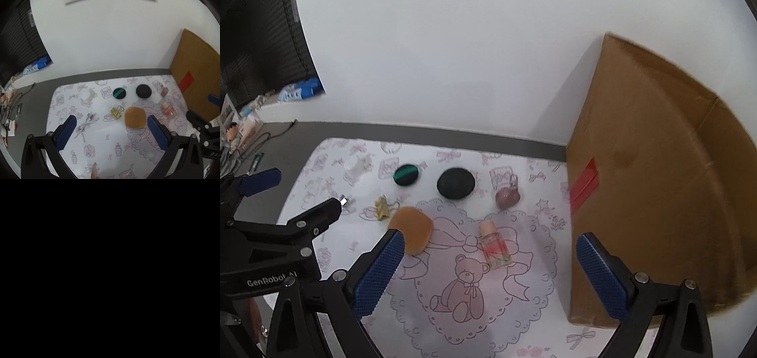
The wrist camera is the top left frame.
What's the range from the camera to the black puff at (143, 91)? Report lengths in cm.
around 25.8 cm

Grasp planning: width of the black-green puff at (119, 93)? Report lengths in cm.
around 4.1 cm

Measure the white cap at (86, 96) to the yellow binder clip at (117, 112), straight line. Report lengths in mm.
around 105 mm

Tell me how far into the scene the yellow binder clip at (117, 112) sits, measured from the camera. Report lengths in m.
around 0.234 m

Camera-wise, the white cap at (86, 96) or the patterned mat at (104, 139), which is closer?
the patterned mat

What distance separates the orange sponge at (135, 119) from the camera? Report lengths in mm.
around 206 mm

